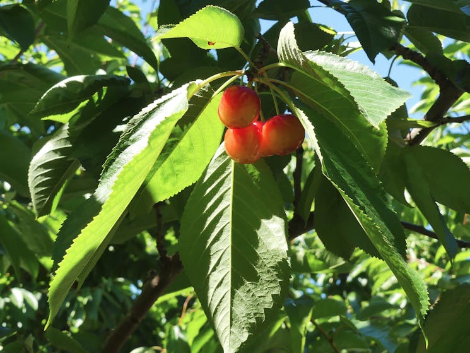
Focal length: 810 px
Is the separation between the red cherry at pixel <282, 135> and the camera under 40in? yes
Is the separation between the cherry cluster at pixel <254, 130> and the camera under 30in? yes
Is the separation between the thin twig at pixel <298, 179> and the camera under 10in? no
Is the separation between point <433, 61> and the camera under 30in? yes
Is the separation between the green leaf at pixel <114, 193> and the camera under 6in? no
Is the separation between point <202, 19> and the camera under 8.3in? no
